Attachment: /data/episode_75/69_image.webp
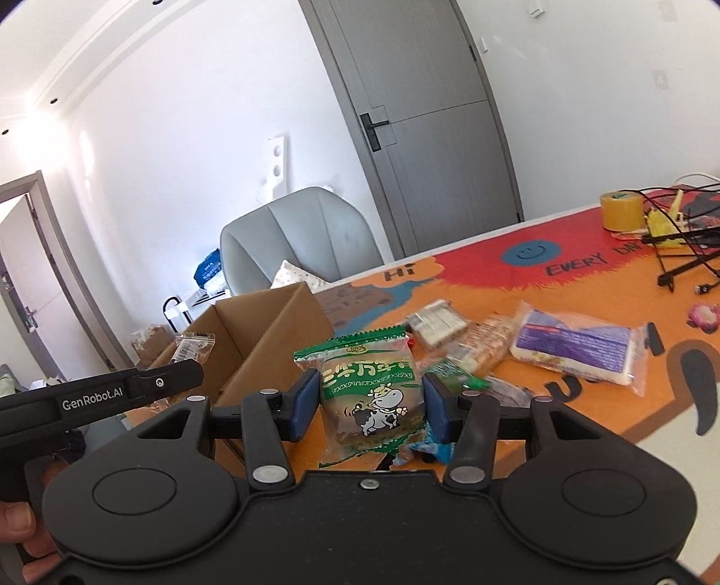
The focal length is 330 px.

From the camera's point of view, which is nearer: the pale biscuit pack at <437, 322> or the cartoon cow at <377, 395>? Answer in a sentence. Out of the pale biscuit pack at <437, 322> and the cartoon cow at <377, 395>, closest to the camera is the cartoon cow.
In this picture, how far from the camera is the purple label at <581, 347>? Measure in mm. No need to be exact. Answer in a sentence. The distance between the lens and the purple label at <581, 347> is 228mm.
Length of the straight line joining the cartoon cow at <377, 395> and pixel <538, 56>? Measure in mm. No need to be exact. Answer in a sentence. In the real scene, the cartoon cow at <377, 395> and pixel <538, 56> are separated by 1457mm, point to point.
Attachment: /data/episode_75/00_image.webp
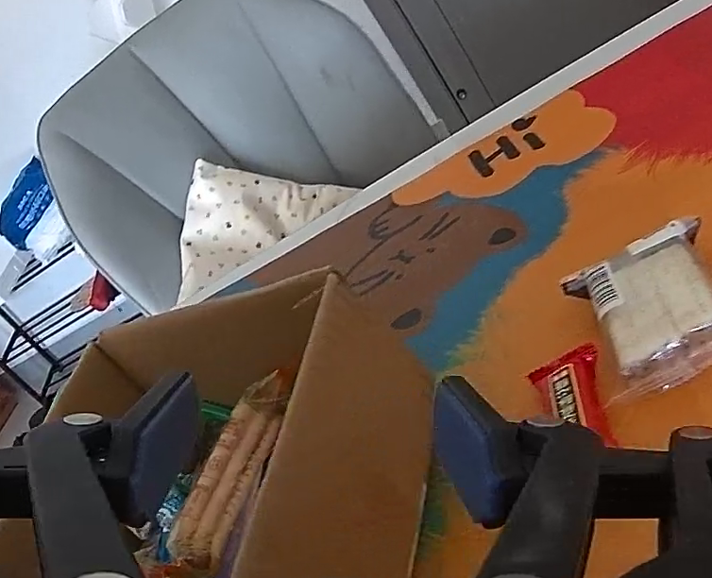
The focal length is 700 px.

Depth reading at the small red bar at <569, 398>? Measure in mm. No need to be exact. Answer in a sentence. Relative to the camera, the small red bar at <569, 398> sits at a depth of 271mm.
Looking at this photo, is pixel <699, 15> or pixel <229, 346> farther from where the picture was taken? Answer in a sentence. Of pixel <699, 15> and pixel <229, 346>, the camera is farther from pixel <699, 15>.
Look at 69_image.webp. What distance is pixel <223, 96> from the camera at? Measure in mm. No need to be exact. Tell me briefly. The camera depth at pixel <223, 96> is 1627mm.
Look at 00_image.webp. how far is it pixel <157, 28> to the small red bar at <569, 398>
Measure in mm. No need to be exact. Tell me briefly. Pixel <157, 28> and the small red bar at <569, 398> are 831mm apart.
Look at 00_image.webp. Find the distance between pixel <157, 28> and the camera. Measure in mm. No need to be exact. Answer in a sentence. Judging by eye, pixel <157, 28> is 903mm from the camera.
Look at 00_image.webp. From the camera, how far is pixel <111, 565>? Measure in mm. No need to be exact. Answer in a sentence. Relative to the camera, pixel <111, 565> sits at a depth of 62mm.
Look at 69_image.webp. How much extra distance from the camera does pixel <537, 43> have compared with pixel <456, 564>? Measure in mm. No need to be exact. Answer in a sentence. Subtracting the depth of pixel <456, 564> from that of pixel <537, 43> gives 863mm.
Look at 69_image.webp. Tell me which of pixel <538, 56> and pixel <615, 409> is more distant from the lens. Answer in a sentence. Between pixel <538, 56> and pixel <615, 409>, the object deeper in the scene is pixel <538, 56>.
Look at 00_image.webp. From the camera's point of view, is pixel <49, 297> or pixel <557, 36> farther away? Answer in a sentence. Measured from the camera, the farther of pixel <557, 36> and pixel <49, 297> is pixel <49, 297>.
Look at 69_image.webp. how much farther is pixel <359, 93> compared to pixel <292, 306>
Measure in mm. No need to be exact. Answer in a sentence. Pixel <359, 93> is more remote from the camera than pixel <292, 306> by 1316mm.
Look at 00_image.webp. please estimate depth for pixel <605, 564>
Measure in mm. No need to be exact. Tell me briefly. The range from the camera to pixel <605, 564> is 209mm.
